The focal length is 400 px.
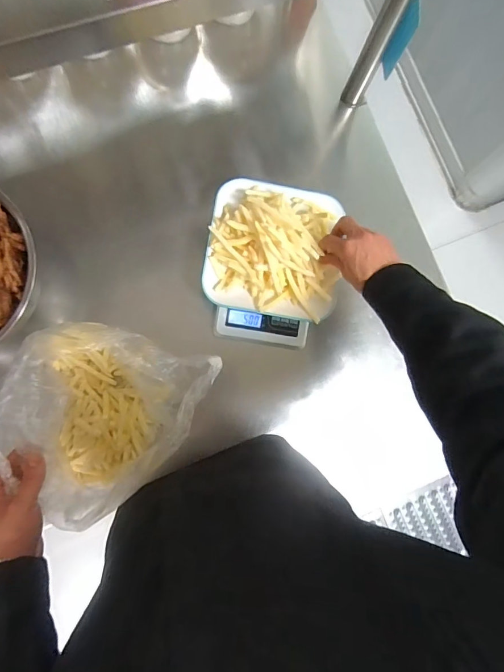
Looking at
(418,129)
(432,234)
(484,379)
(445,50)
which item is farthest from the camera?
(432,234)

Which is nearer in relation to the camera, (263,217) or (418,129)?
(263,217)

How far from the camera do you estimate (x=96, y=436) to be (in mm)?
568

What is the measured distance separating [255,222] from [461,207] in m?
1.318

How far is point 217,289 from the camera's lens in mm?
603

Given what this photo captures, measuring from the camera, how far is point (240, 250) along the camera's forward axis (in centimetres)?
58.8

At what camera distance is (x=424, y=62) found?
1337mm

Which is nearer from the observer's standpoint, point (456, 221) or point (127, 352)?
point (127, 352)

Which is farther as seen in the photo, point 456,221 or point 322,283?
point 456,221

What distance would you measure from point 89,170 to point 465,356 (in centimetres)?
61.6

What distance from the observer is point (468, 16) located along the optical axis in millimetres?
1169

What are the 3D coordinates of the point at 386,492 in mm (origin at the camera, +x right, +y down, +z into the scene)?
(475, 553, 1410)

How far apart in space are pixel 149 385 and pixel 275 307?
0.222 meters

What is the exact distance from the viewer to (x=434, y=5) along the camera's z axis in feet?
3.957

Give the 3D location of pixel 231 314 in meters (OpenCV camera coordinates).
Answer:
(-0.033, -0.035, 0.637)

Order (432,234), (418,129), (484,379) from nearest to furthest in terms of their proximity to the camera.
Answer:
(484,379)
(418,129)
(432,234)

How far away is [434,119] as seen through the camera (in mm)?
1431

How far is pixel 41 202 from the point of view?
0.648 m

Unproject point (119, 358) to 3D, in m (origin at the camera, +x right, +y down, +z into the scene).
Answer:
(-0.196, 0.033, 0.588)

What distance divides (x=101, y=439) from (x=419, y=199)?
1.574 meters

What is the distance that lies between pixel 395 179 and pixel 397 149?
1031mm

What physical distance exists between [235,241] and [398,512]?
47.83 inches

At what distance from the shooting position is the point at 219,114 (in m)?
0.669
